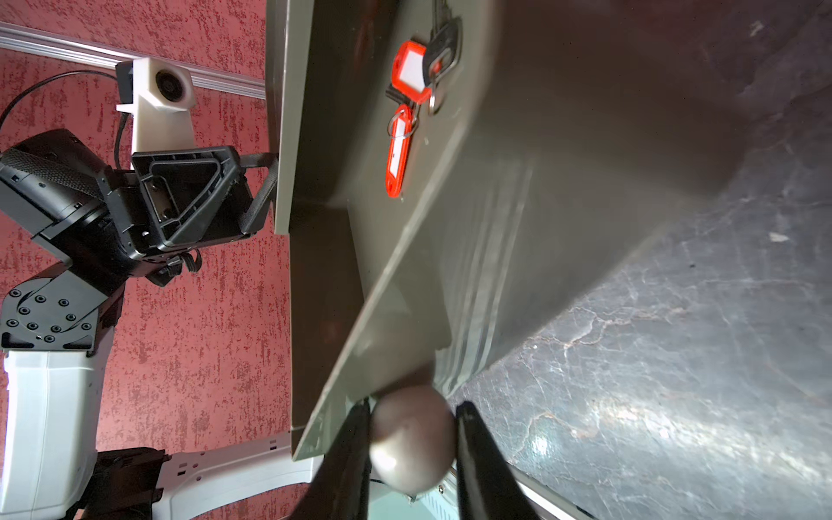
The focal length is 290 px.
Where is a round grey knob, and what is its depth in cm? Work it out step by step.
Location: (409, 434)
Opposite edges: (370, 439), (454, 441)
Apparent span = √((454 - 370)² + (441 - 439)²) = 84 px
True span ≈ 2.4 cm
Depth = focal length × true span / apparent span = 290 × 2.4 / 84 = 8.3 cm
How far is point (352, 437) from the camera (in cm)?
7.8
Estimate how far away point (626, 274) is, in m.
0.21
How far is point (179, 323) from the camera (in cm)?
65.9
